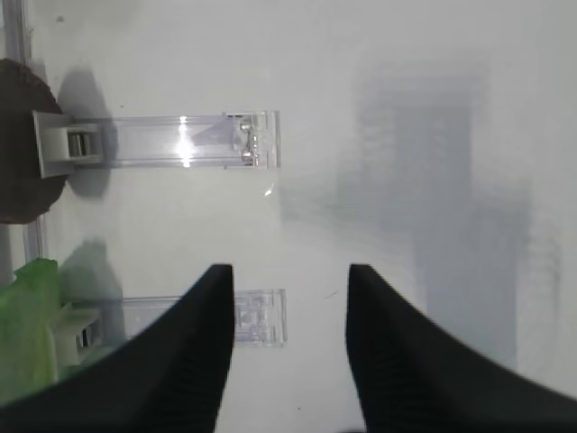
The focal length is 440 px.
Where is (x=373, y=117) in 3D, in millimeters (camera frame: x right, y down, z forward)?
(55, -56, 292)

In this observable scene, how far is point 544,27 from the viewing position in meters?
0.28

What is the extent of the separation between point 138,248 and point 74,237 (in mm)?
45

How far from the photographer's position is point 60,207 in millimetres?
305

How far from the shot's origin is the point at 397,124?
29.2 cm

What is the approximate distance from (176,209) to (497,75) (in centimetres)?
23.0

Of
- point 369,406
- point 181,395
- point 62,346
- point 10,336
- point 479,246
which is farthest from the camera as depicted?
point 479,246

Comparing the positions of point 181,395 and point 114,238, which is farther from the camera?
point 114,238

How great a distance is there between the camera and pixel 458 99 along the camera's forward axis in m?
0.29

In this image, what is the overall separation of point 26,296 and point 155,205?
0.09 m

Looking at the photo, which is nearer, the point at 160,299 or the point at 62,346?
the point at 62,346

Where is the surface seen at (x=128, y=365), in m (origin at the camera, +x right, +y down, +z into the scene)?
(-0.026, 0.026, 0.070)

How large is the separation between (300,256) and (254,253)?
32mm

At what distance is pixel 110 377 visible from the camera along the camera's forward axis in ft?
0.22

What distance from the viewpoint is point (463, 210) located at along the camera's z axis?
0.30 meters

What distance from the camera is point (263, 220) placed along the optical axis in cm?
30.4

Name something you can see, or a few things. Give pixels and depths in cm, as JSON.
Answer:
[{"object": "lettuce", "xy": [28, 325], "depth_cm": 24.9}, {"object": "patty", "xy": [18, 144], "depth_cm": 24.0}]

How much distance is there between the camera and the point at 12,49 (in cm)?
29.2
